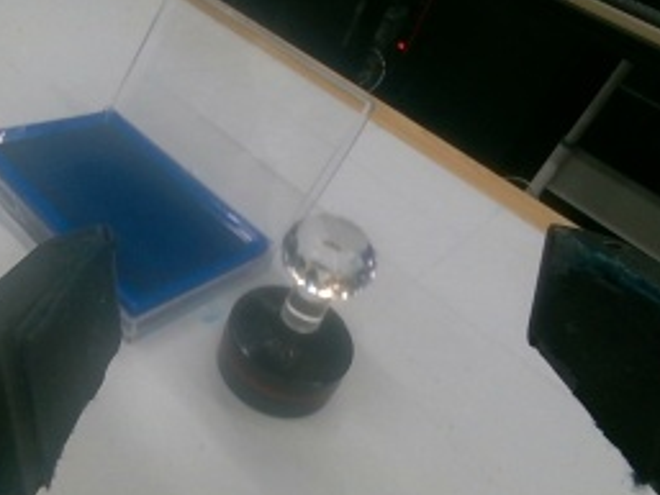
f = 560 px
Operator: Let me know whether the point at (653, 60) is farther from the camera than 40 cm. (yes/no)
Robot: yes
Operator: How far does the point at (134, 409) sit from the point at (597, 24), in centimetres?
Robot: Estimated: 110.1 cm.
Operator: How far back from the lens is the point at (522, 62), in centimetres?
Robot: Roughly 171.6 cm from the viewpoint.
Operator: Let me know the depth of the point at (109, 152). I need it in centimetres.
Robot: Estimated at 28.2 cm.
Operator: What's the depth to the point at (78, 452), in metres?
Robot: The camera is 0.177 m from the point at (78, 452).
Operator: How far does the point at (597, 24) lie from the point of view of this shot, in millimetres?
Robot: It's roughly 1035 mm from the lens.
